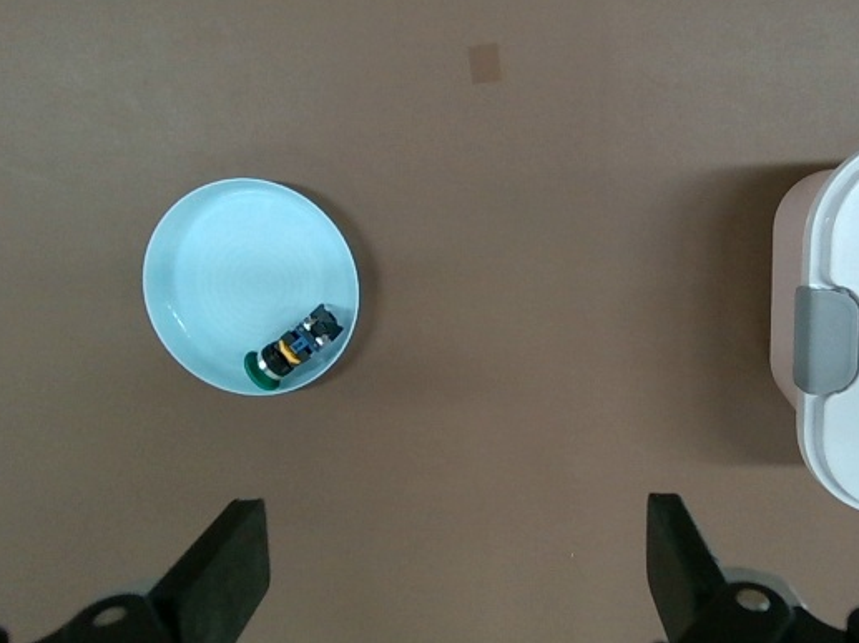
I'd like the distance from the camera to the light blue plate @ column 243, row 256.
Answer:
54.5 cm
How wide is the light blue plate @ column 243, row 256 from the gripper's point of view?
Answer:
18.4 cm
